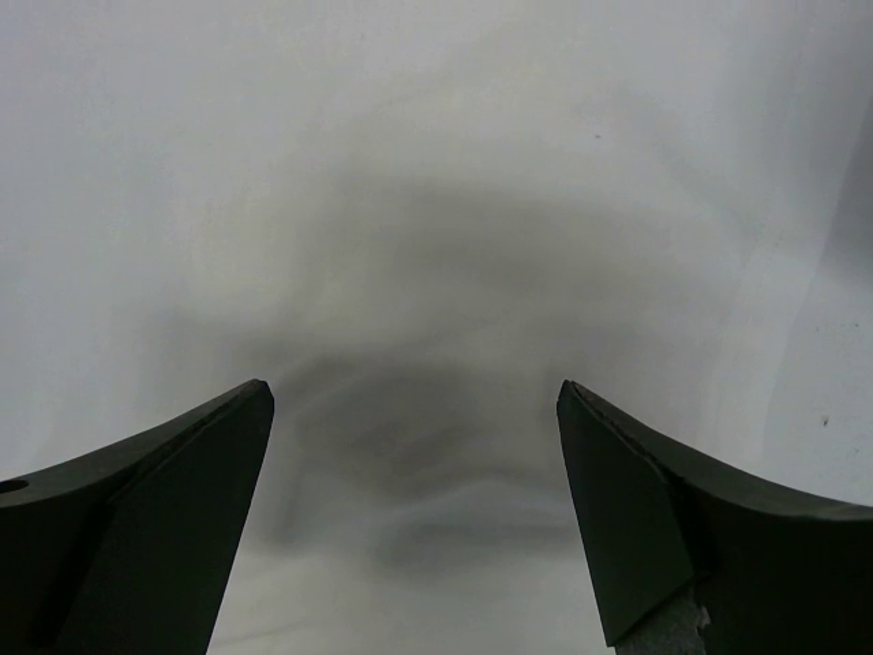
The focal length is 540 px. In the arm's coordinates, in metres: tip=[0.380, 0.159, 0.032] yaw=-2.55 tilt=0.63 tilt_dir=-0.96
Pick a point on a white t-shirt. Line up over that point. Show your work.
White t-shirt: at (411, 212)
Spot straight below the gripper: (417, 373)
Offset right in the picture ≈ -0.002 m
Offset up in the picture ≈ 0.049 m
Picture right, in the arm's axes = (cos(yaw), sin(yaw)) = (cos(-2.55), sin(-2.55)) = (-0.830, -0.558)
Picture up, in the arm's axes = (-sin(yaw), cos(yaw)) = (0.558, -0.830)
Move = offset right * picture right + offset up * picture up = -0.002 * (-0.830, -0.558) + 0.049 * (0.558, -0.830) = (0.029, -0.040) m
Goal = tip + move = (0.380, 0.159) + (0.029, -0.040) = (0.409, 0.119) m
Length of the move = sqrt(0.029^2 + (-0.040)^2) = 0.049 m
Lined up before the move (within 0.02 m)? 0.049 >= 0.02, so no
